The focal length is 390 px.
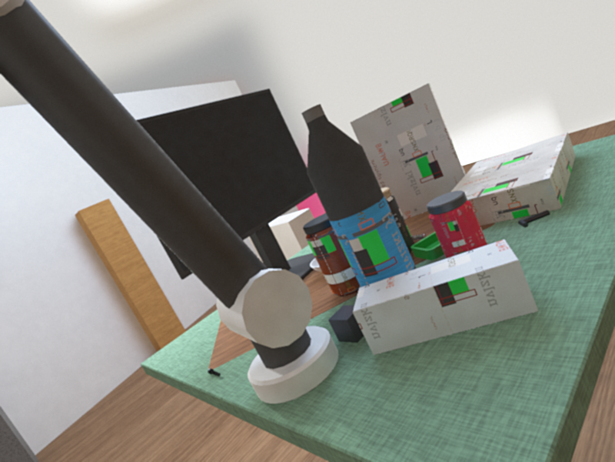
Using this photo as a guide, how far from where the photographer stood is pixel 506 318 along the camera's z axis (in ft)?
1.423

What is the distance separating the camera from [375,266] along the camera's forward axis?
1.823ft

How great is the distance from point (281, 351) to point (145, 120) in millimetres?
569

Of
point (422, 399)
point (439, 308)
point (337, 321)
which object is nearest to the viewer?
point (422, 399)

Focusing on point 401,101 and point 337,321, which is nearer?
point 337,321

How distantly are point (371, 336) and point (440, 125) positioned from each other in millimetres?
600

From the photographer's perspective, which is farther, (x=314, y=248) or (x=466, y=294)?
(x=314, y=248)

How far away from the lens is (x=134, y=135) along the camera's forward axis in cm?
41.9

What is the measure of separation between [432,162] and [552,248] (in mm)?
440

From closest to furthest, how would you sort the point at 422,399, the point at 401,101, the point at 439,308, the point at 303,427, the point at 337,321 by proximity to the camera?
1. the point at 422,399
2. the point at 303,427
3. the point at 439,308
4. the point at 337,321
5. the point at 401,101

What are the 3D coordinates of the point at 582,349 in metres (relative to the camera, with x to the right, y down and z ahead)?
(0.244, 0.105, 0.348)

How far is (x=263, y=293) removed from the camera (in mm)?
461

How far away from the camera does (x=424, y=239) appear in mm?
738

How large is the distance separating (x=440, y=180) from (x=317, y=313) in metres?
0.469

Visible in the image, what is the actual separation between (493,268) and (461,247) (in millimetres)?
192

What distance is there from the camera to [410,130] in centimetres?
92.2

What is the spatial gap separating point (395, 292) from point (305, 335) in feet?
0.428

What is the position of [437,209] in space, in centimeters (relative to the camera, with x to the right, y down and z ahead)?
(20.1, -3.3, 60.6)

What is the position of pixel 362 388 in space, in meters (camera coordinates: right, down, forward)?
(0.061, 0.175, 0.438)

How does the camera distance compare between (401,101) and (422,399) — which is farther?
(401,101)

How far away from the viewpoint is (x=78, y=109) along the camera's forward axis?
0.394 meters

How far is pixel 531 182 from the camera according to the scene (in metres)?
0.645

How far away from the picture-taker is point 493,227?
2.268 ft
